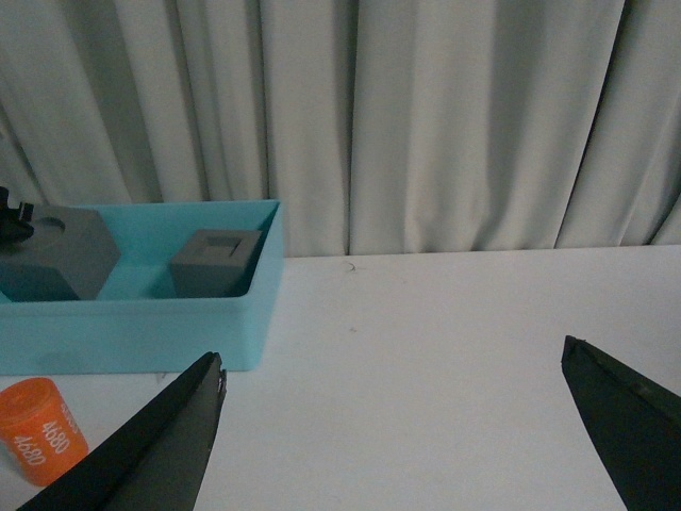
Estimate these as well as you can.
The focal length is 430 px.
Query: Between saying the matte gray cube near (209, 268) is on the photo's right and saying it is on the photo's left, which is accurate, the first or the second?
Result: the second
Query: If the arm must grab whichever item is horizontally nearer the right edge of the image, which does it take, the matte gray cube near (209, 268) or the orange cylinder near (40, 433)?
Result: the matte gray cube
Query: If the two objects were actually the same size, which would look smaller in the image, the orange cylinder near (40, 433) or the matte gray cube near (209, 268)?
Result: the matte gray cube
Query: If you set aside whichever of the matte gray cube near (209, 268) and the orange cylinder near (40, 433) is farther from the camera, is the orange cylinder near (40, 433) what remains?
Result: yes
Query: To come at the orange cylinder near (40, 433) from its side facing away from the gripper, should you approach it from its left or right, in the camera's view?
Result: left
